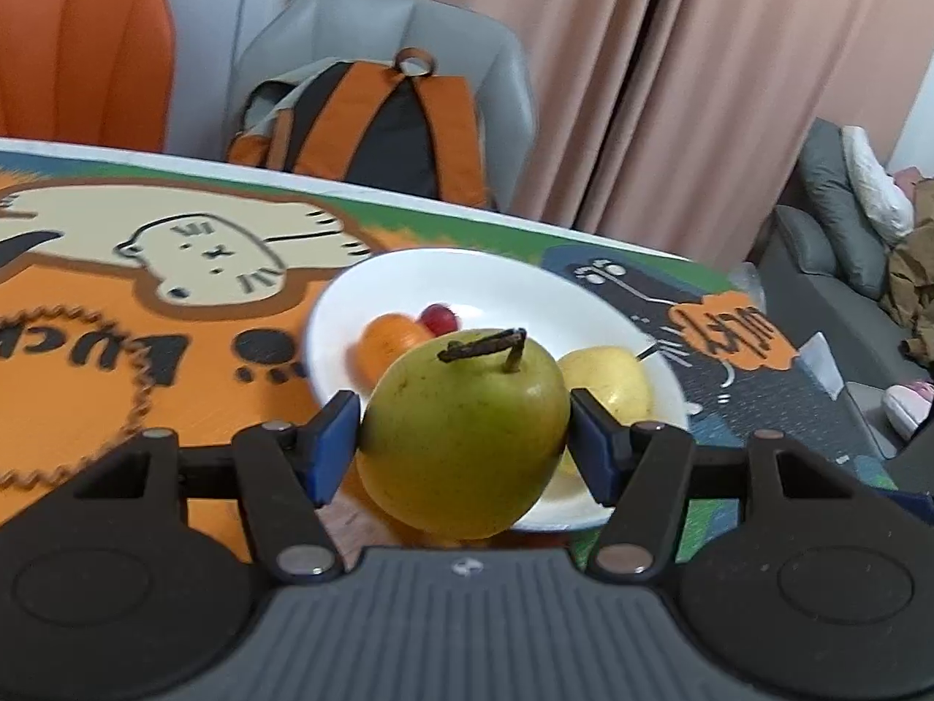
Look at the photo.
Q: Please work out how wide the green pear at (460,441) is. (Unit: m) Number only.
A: 0.048
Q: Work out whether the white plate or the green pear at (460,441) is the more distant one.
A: white plate
